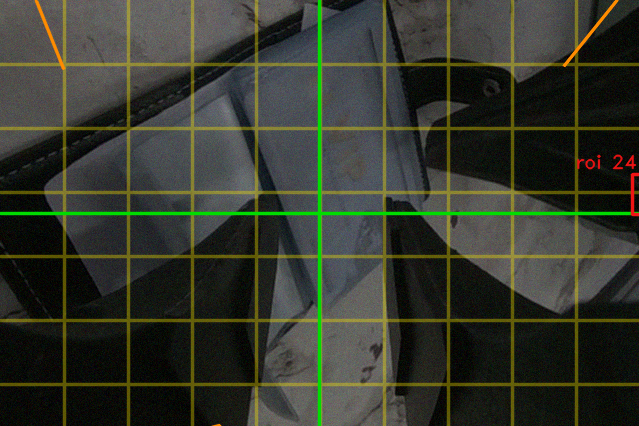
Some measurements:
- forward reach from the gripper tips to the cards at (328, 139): 4.0 centimeters
